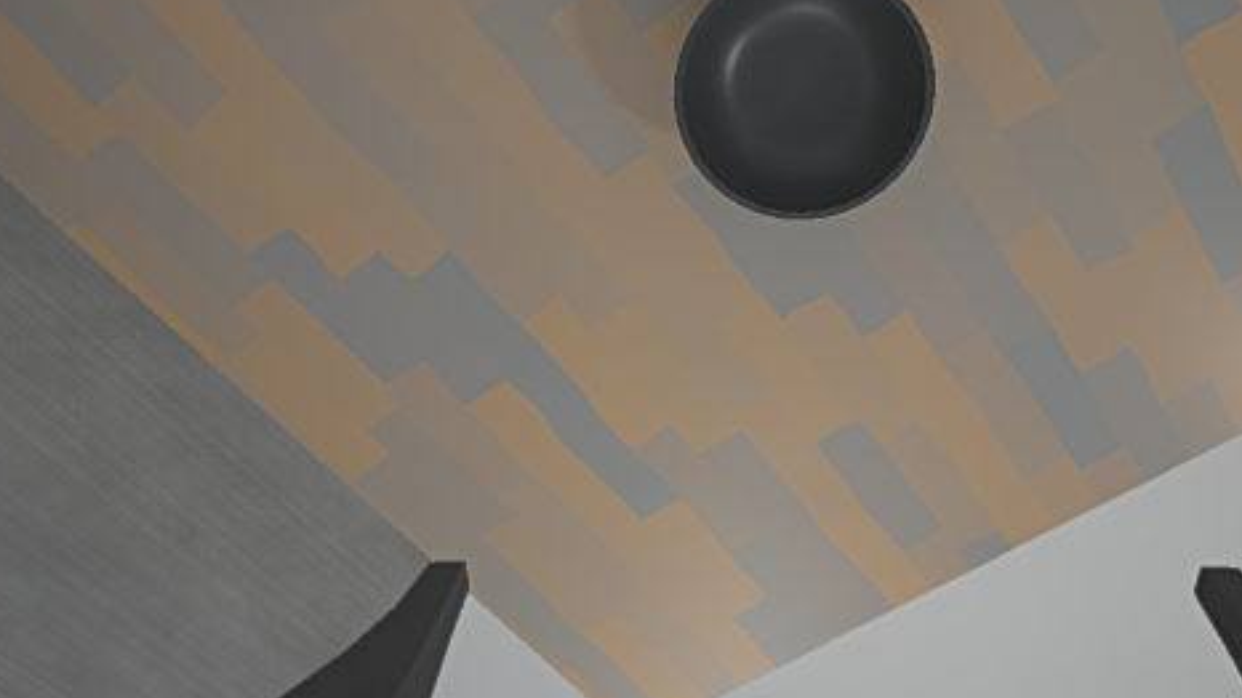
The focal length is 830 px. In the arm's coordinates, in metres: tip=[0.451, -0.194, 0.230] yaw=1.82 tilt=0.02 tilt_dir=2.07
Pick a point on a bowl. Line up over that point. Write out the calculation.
Bowl: pixel (803, 89)
Where the gripper would land: (757, 96)
Error right in the picture ≈ 0.018 m
Error up in the picture ≈ 0.003 m
Picture right, in the arm's axes = (cos(yaw), sin(yaw)) = (cos(1.82), sin(1.82)) = (-0.247, 0.969)
Picture up, in the arm's axes = (-sin(yaw), cos(yaw)) = (-0.969, -0.247)
Move = error right × picture right + error up × picture up = 0.018 × (-0.247, 0.969) + 0.003 × (-0.969, -0.247) = (-0.007, 0.017) m
Target = tip + move = (0.451, -0.194) + (-0.007, 0.017) = (0.444, -0.177) m
Length of the move = √((-0.007)² + 0.017²) = 0.018 m
Lined up before the move (within 0.02 m)? 0.018 < 0.02, so yes
